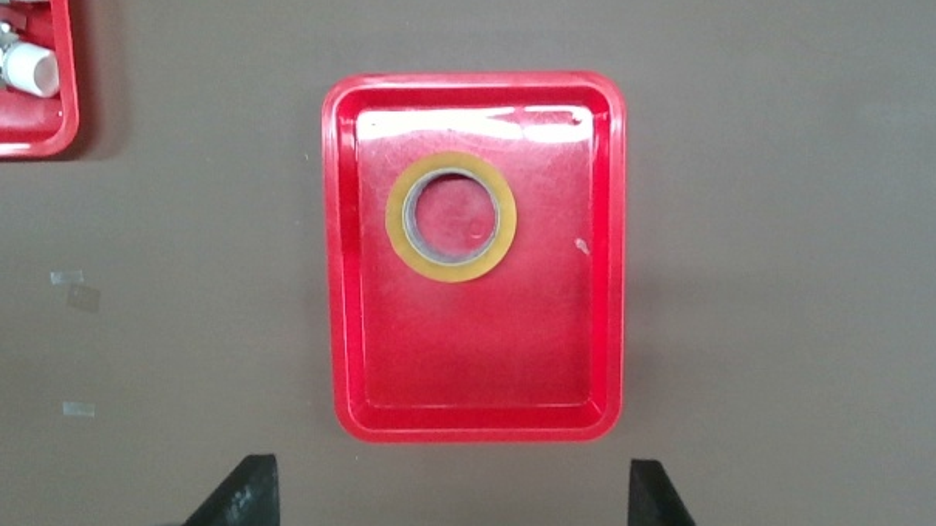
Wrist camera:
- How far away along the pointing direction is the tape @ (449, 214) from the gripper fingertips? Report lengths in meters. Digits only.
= 0.403
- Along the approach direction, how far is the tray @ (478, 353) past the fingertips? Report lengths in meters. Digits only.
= 0.403
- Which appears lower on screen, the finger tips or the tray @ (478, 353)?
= The finger tips.
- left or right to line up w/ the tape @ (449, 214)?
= left
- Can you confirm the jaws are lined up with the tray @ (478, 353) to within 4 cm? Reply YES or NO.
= NO.
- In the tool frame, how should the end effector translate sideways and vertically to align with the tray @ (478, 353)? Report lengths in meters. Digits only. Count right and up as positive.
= [-0.005, -0.080]
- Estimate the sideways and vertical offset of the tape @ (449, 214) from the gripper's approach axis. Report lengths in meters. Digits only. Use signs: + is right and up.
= [-0.031, 0.052]
